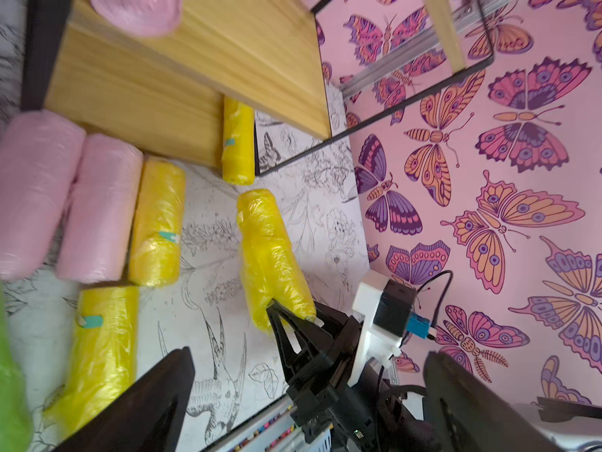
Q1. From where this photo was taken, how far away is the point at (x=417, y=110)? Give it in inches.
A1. Approximately 28.1in.

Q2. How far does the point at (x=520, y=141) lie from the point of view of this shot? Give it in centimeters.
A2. Approximately 56.0cm.

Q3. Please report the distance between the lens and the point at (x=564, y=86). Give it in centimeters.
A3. Approximately 51.2cm.

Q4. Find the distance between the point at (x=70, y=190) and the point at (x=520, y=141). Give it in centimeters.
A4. Approximately 80.8cm.

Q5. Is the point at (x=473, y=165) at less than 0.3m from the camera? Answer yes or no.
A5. No.

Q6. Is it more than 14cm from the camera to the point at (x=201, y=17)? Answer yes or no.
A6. Yes.

